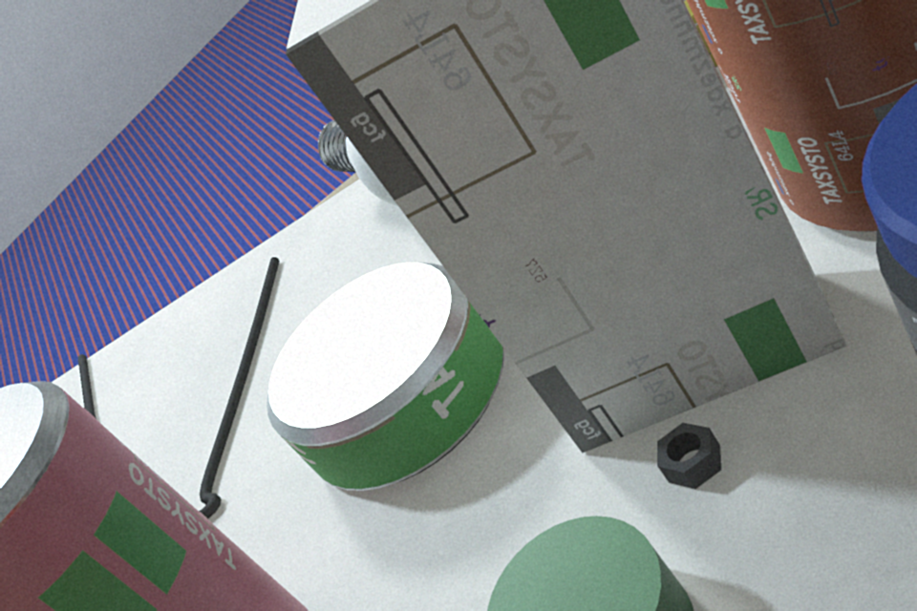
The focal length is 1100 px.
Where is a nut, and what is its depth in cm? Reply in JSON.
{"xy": [684, 445], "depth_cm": 32.0}
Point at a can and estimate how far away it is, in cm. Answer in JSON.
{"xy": [385, 377], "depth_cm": 36.6}
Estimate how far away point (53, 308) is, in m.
2.688
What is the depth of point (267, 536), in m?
0.399
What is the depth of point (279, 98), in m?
2.885
